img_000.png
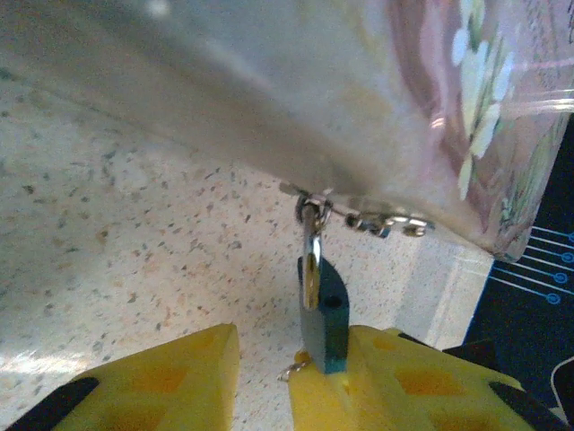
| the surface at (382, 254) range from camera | 9.9 inches |
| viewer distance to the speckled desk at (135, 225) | 4.4 inches |
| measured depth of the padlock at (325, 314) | 3.6 inches |
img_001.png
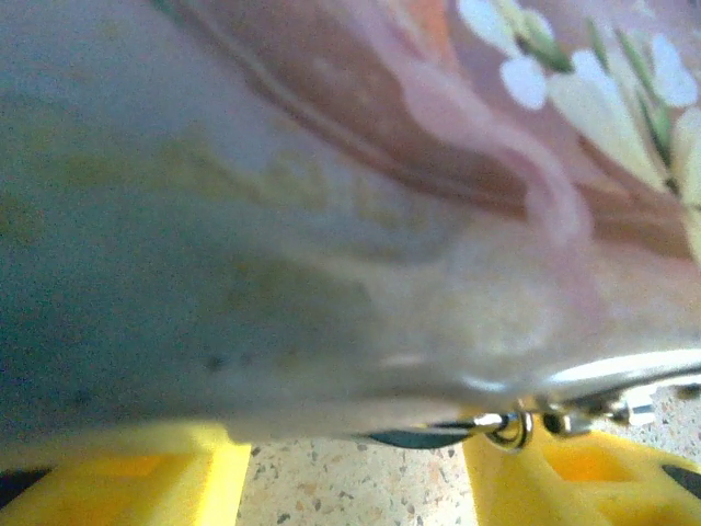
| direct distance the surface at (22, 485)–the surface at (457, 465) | 3.9 inches |
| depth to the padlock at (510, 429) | 2.9 inches |
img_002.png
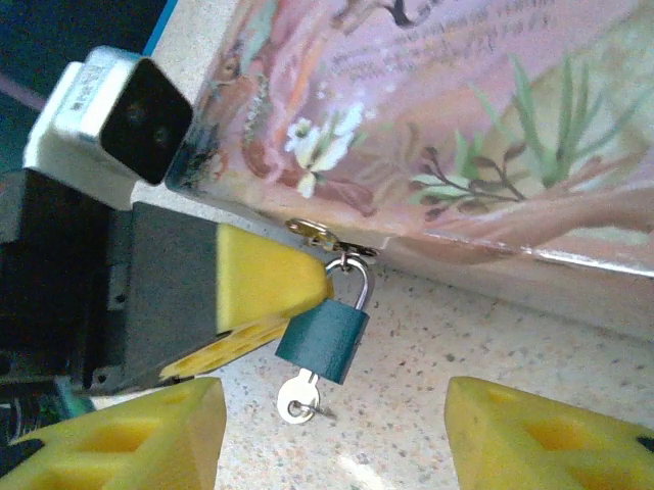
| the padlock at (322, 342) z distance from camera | 5.0 inches |
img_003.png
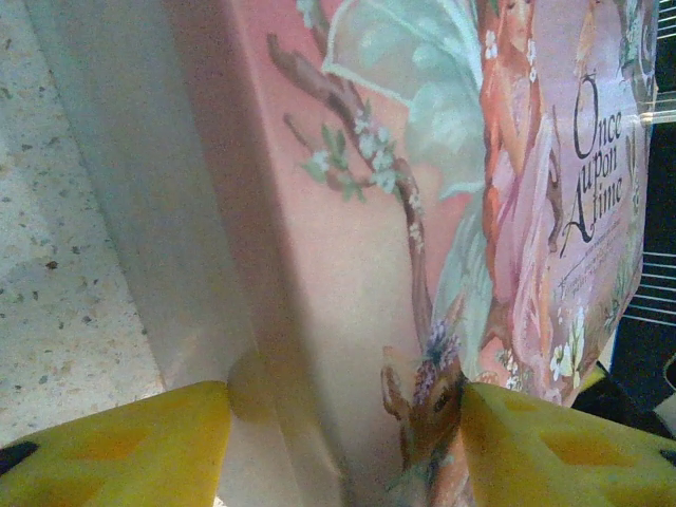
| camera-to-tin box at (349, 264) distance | 2.6 inches |
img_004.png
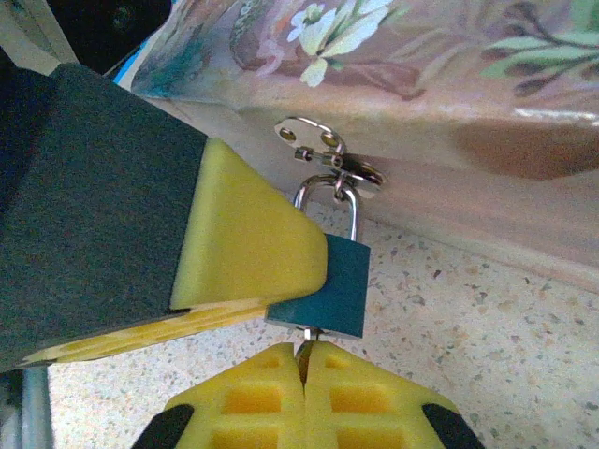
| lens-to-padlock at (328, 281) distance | 3.7 inches |
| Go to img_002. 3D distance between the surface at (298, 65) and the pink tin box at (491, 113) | 3.6 inches |
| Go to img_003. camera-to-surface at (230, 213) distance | 2.5 inches |
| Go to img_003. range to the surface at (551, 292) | 5.3 inches |
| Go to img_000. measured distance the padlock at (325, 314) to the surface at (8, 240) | 3.3 inches |
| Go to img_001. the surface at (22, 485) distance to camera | 2.3 inches |
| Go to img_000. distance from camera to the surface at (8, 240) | 3.4 inches |
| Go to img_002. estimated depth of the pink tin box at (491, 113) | 3.5 inches |
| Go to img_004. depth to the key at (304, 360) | 3.2 inches |
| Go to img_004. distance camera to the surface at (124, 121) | 2.6 inches |
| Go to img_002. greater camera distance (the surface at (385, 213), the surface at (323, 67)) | the surface at (323, 67) |
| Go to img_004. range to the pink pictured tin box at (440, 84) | 2.4 inches |
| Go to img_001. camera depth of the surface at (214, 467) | 2.8 inches |
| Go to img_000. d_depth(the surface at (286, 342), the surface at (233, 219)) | 2.0 inches |
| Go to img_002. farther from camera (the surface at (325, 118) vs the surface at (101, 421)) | the surface at (325, 118) |
